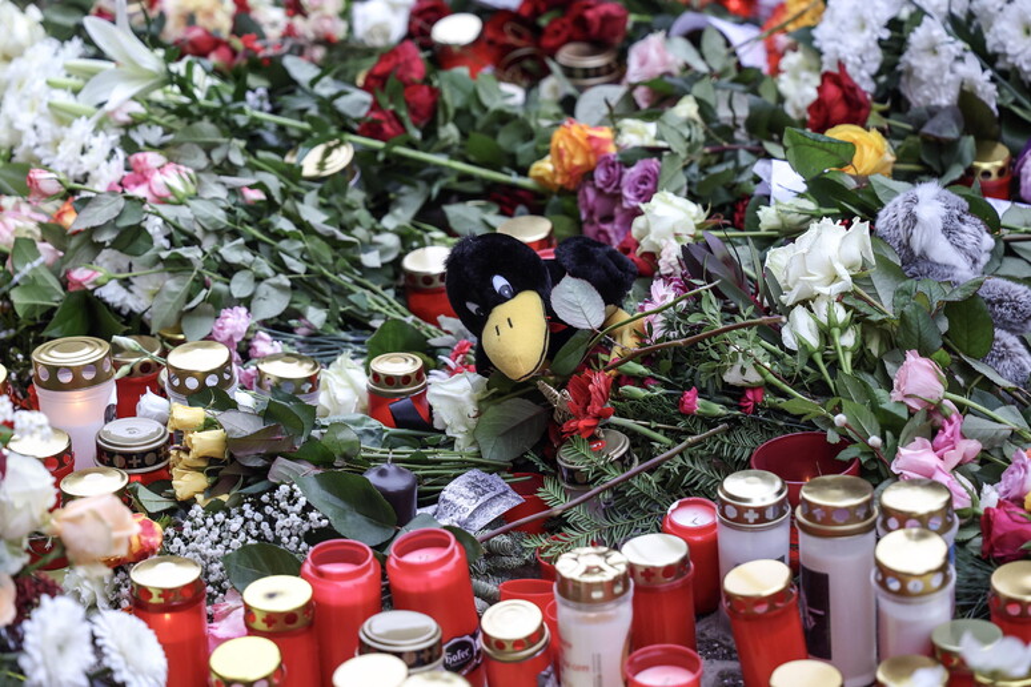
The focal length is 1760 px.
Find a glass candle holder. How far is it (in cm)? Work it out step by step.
Location: (838, 574)
Edges: (833, 475), (846, 686)
Span in pixels = √((846 − 833)² + (686 − 475)²) = 211 px
Actual span ≈ 17.1 cm
Depth = focal length × actual span / span in pixels = 1760 × 17.1 / 211 = 142.6 cm
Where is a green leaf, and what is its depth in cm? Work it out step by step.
Location: (350, 506)
Edges: (300, 477), (393, 534)
Span in pixels = √((393 − 300)² + (534 − 477)²) = 109 px
Actual span ≈ 10.0 cm
Depth = focal length × actual span / span in pixels = 1760 × 10.0 / 109 = 161.5 cm
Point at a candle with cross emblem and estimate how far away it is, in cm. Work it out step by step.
Location: (753, 519)
Edges: (746, 562), (758, 470)
Span in pixels = √((758 − 746)² + (562 − 470)²) = 93 px
Actual span ≈ 7.8 cm
Depth = focal length × actual span / span in pixels = 1760 × 7.8 / 93 = 147.6 cm
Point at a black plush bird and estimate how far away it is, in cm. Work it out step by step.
Location: (525, 296)
Edges: (458, 316), (633, 264)
Span in pixels = √((633 − 458)² + (316 − 264)²) = 183 px
Actual span ≈ 17.2 cm
Depth = focal length × actual span / span in pixels = 1760 × 17.2 / 183 = 165.4 cm
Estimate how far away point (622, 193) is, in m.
2.116
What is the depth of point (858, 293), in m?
1.662
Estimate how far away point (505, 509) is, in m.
1.682
